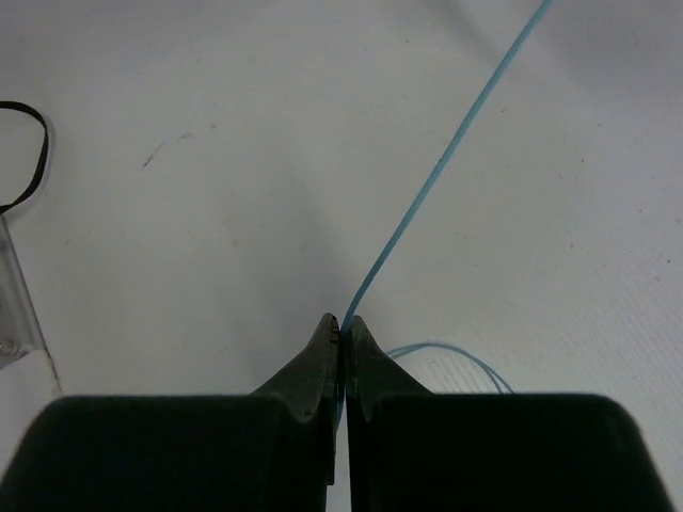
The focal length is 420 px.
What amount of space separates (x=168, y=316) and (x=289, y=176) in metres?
0.121

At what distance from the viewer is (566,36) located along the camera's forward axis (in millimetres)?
279

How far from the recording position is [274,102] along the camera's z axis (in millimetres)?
297

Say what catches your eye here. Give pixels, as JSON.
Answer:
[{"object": "cable", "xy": [445, 158]}]

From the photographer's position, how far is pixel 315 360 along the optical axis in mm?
98

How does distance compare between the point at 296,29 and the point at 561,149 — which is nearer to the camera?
the point at 561,149

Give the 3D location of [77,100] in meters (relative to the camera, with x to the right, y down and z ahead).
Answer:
(-0.202, -0.123, 0.319)

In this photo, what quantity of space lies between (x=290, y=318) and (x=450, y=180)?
0.440 ft

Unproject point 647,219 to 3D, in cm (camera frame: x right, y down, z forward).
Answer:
(18.3, -2.5, 24.6)

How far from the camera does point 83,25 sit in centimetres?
33.6

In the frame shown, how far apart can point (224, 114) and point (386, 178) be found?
12.7cm

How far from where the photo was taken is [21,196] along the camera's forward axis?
0.996 ft

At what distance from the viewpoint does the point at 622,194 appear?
0.823ft

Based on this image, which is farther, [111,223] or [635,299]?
[111,223]

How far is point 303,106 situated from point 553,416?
291mm

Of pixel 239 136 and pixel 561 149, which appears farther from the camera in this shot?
pixel 239 136

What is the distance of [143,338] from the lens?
0.889ft

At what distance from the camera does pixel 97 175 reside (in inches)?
11.90
